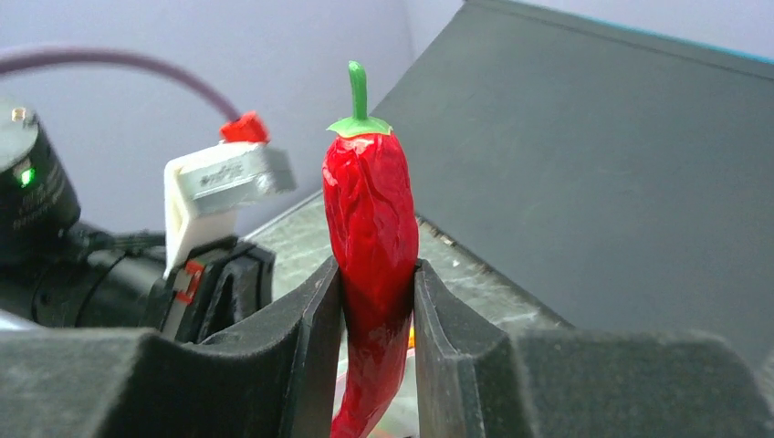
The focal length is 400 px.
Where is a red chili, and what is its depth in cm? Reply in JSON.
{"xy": [366, 184], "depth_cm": 11.4}
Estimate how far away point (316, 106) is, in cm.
79.6
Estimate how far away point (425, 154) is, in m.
0.448
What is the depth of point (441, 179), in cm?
42.6
